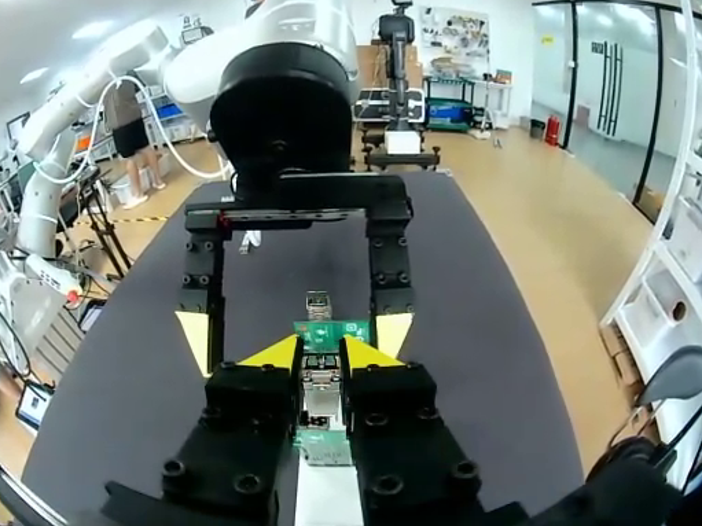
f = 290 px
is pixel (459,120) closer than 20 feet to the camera yes
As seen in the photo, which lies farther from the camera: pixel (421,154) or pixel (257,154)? pixel (421,154)
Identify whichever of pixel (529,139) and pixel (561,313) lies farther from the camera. pixel (529,139)
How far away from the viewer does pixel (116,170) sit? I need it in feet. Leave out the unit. 9.9
